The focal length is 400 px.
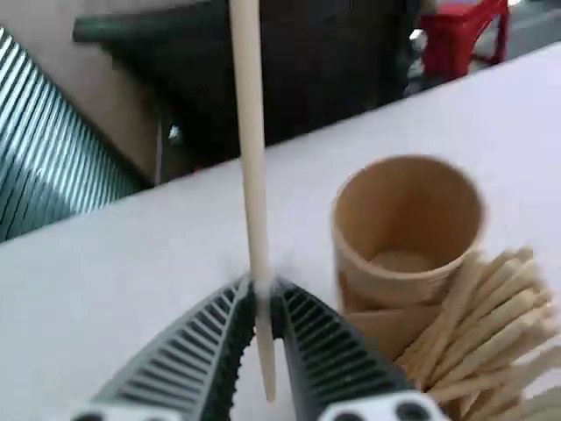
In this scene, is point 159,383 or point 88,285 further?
point 88,285

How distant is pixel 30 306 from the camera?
0.409 m

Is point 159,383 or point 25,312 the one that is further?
point 25,312

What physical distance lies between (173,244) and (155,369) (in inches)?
12.91

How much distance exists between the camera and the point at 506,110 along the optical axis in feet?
1.348

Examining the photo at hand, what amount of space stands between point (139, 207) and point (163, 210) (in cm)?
3.1

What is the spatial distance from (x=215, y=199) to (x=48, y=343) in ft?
0.693

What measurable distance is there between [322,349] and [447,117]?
0.388 metres

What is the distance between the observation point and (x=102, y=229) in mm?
442

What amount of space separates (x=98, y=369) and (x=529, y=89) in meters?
0.506

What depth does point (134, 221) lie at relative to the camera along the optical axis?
17.21 inches

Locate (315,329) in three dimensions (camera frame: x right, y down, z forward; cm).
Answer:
(1.2, 3.3, 10.7)

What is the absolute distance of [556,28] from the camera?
1.413 metres

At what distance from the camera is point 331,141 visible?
1.440 ft

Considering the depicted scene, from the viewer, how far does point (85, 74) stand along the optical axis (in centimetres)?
93.7

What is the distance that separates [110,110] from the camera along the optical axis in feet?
3.359

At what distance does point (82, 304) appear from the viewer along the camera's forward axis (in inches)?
15.60

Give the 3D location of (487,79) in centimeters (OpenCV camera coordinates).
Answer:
(23.6, -13.8, 43.7)

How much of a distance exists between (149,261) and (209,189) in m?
0.100

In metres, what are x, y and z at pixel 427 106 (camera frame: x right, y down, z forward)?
(0.170, -0.108, 0.437)

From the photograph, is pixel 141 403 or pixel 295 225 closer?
pixel 141 403
